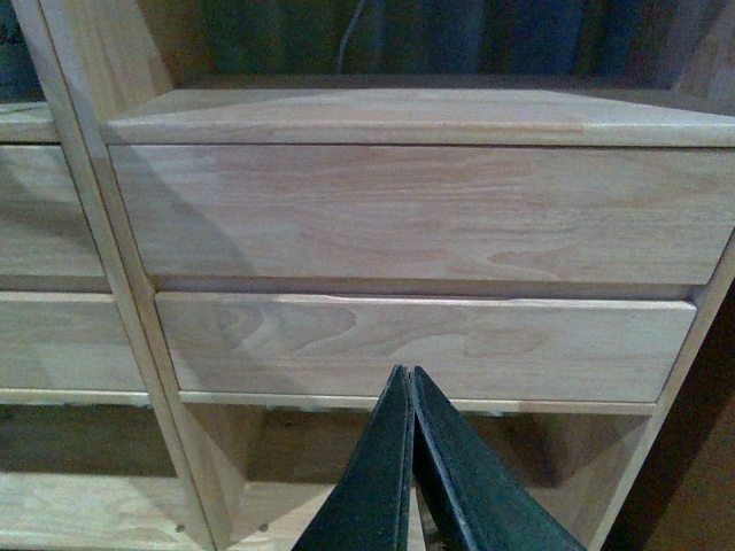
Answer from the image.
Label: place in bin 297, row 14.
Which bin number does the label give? Bin 297
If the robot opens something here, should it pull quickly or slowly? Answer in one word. Slowly
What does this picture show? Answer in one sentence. It shows a pale wooden cabinet with wide drawers, a shelf above them and a dark pointed gripper in front.
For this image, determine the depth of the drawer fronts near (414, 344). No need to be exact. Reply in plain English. The drawer fronts near (414, 344) sits about 19 inches away.
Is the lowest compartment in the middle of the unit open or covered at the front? It is open at the front.
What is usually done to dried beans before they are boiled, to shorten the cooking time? They are soaked in water.
